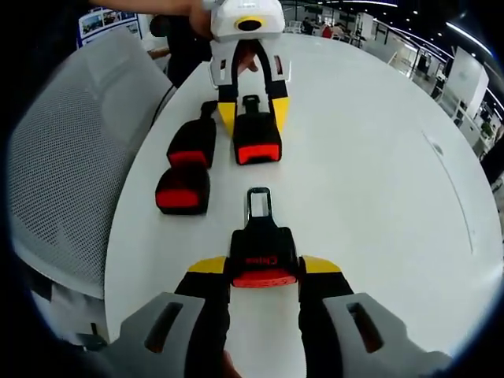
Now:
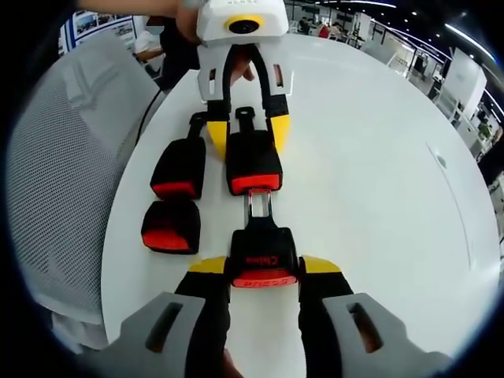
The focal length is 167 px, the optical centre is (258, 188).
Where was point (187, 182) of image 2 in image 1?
[200, 151]
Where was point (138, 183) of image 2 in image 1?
[150, 164]
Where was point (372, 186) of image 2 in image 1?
[369, 162]
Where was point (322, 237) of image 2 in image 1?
[322, 202]
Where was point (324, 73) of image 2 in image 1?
[325, 68]
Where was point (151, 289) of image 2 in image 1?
[158, 252]
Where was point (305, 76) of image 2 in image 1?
[307, 71]
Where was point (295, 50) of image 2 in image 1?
[298, 48]
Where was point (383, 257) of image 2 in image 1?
[383, 226]
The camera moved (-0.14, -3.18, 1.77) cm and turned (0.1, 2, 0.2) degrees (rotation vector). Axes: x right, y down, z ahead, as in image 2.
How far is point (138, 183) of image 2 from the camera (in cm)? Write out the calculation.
In image 1: (150, 164)
Lens distortion: too large to triangulate
Estimated depth ~ 17.5 cm
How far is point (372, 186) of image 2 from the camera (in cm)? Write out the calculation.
In image 1: (369, 162)
Lens distortion: too large to triangulate
Estimated depth ~ 17.1 cm
